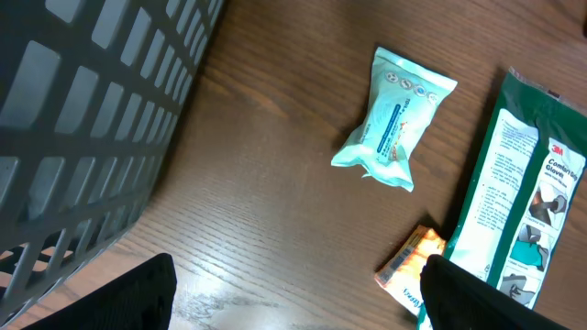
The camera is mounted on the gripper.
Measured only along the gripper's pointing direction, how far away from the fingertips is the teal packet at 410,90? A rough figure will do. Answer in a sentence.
Looking down the gripper's axis, the fingertips are behind the teal packet at 410,90 by 8 in.
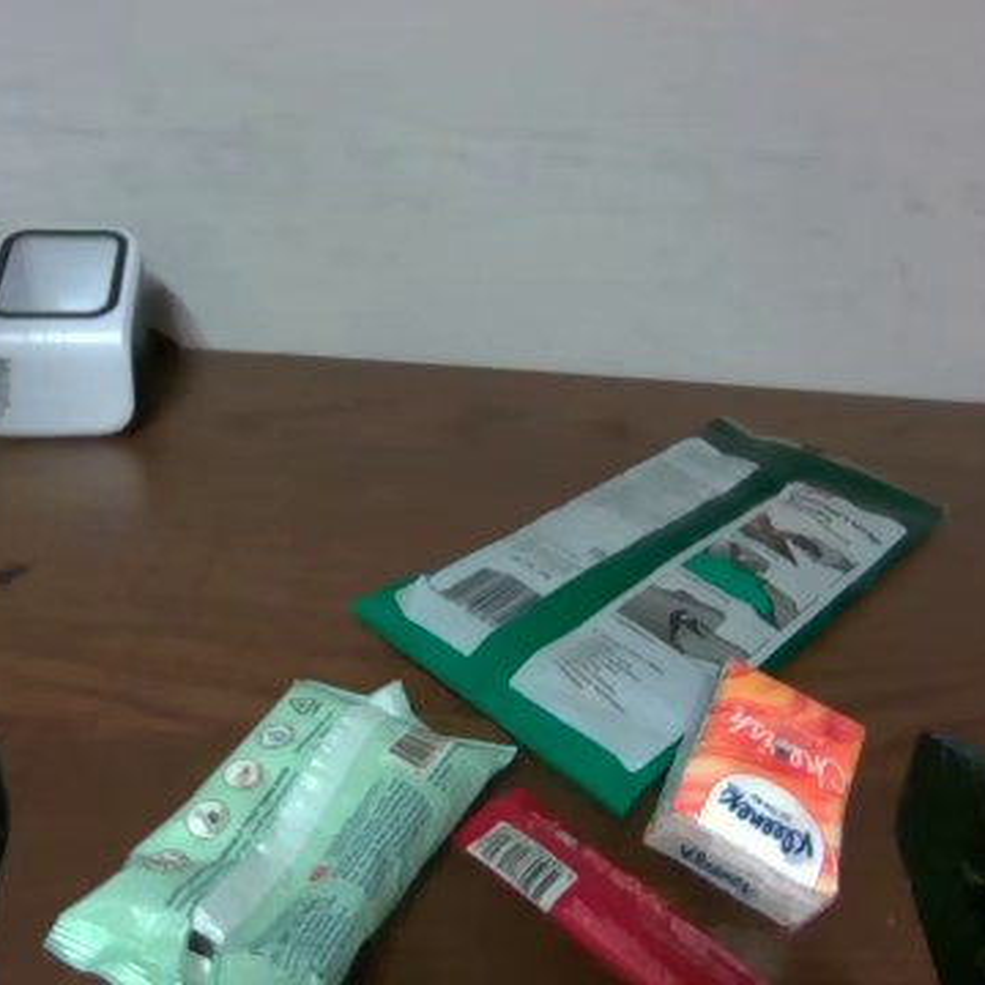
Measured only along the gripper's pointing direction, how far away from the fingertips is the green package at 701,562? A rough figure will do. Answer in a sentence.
Looking down the gripper's axis, the fingertips are behind the green package at 701,562 by 11 in.
